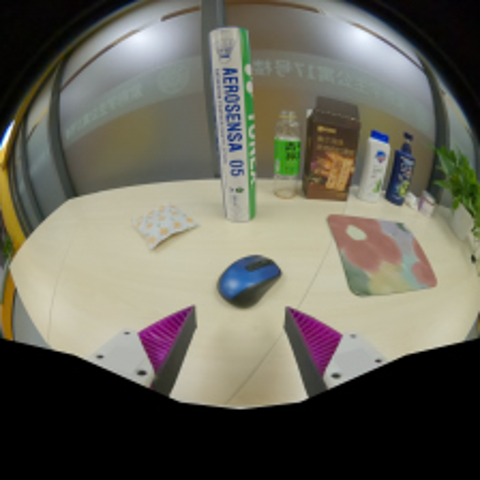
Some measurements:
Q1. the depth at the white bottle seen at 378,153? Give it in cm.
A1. ~33.2 cm.

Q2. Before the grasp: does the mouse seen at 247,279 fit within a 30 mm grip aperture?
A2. No.

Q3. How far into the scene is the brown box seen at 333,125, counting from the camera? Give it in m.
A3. ~0.307 m.

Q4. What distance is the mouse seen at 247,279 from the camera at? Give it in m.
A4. ~0.228 m.

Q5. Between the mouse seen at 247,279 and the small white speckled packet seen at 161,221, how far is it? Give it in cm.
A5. ~22.1 cm.

